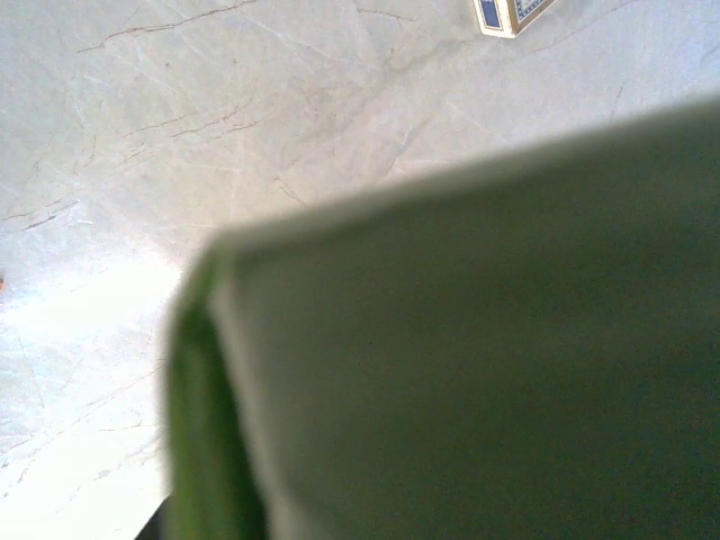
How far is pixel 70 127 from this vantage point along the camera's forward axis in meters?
0.131

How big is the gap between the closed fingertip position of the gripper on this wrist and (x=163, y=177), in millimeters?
112

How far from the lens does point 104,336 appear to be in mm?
172

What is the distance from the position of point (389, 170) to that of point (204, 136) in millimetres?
84

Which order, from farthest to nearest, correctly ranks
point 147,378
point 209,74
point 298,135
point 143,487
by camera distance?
1. point 143,487
2. point 147,378
3. point 298,135
4. point 209,74

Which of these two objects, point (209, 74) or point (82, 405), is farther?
point (82, 405)

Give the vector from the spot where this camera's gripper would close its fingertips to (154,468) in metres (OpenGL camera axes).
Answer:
(-0.103, -0.066, -0.131)

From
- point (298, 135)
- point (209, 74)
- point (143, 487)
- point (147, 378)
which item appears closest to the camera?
point (209, 74)

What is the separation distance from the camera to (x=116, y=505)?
224 millimetres

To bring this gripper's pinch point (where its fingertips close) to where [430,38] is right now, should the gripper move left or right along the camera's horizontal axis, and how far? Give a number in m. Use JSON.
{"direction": "right", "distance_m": 0.030}

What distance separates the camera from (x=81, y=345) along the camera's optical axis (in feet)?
0.554

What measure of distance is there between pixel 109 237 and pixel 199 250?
0.106 feet

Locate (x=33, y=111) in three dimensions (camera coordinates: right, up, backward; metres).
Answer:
(-0.091, 0.045, -0.124)

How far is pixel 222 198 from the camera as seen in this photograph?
0.167 meters

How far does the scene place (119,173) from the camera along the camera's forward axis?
5.69 inches

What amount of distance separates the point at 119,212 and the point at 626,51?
0.271 m

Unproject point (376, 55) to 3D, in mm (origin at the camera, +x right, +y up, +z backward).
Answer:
(9, 83, -169)

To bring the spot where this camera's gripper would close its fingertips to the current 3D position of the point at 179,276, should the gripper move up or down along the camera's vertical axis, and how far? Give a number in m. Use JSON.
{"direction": "up", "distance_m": 0.033}

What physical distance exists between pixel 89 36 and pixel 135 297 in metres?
0.090

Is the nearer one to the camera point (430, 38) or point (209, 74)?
point (209, 74)

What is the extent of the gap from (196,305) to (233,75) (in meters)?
0.094

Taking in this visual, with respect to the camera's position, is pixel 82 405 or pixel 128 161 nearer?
pixel 128 161

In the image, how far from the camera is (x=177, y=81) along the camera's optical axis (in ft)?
0.457

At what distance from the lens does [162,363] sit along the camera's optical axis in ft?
0.634

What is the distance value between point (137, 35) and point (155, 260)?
3.01 inches

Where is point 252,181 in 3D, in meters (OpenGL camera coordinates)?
(-0.039, 0.035, -0.170)

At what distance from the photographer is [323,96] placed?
0.167 metres
